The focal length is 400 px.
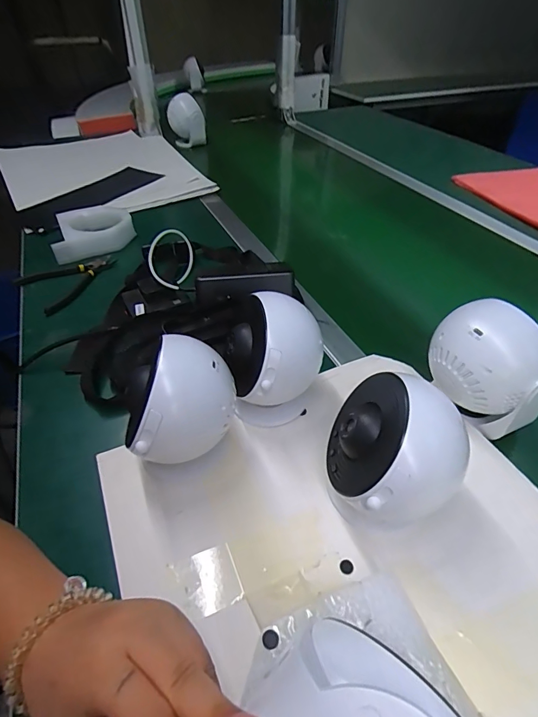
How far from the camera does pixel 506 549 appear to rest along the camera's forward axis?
317 millimetres

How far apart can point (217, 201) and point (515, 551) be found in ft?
2.685

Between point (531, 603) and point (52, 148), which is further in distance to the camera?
point (52, 148)

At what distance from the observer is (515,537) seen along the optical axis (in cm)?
32.3

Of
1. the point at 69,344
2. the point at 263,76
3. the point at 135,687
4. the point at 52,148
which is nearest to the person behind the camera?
the point at 135,687

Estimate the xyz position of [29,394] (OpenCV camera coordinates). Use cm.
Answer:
(-27.0, 4.1, 45.5)

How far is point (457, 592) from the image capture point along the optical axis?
0.297 metres

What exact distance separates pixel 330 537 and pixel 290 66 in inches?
55.02

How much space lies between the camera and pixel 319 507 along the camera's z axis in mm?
350

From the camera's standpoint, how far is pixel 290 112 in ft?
4.461

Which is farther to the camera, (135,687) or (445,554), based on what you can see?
(445,554)

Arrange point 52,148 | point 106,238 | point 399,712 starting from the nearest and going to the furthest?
point 399,712, point 106,238, point 52,148

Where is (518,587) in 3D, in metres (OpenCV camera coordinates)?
(0.185, 0.169, 0.298)

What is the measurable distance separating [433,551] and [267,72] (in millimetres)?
2581

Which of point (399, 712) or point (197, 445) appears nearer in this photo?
point (399, 712)

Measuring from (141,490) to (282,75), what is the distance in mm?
1323

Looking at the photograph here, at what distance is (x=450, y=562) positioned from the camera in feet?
1.022

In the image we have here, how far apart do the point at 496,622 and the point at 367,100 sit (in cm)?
197.8

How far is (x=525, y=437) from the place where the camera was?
1.085 m

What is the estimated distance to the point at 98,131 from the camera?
4.300 ft

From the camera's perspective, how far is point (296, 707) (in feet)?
0.525

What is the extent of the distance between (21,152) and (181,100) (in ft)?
1.509

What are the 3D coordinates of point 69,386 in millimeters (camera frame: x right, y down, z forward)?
(-230, 33, 465)
